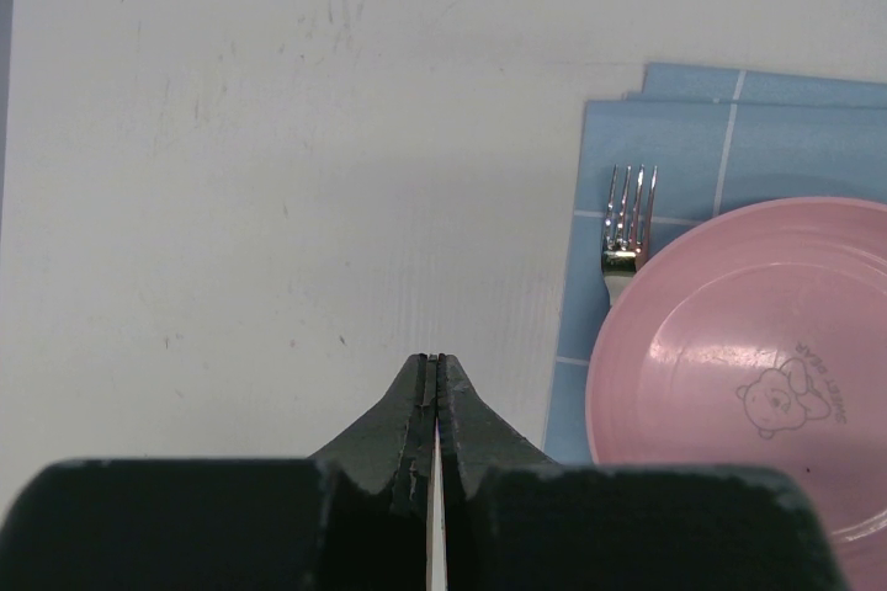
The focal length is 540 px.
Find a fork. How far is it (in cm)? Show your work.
Location: (626, 222)
Endpoints: (603, 232), (650, 237)
Span in pixels = sqrt((650 - 603)**2 + (237 - 232)**2) = 47 px
True span ~ 2.4 cm
Depth = focal length * true span / span in pixels = 540 * 2.4 / 47 = 27.6 cm
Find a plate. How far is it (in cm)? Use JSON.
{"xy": [775, 356], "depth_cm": 26.7}
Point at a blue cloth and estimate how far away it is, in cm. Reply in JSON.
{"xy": [771, 136], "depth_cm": 26.8}
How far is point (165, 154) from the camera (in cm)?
36.7
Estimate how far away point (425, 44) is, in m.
0.319
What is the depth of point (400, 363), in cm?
32.8
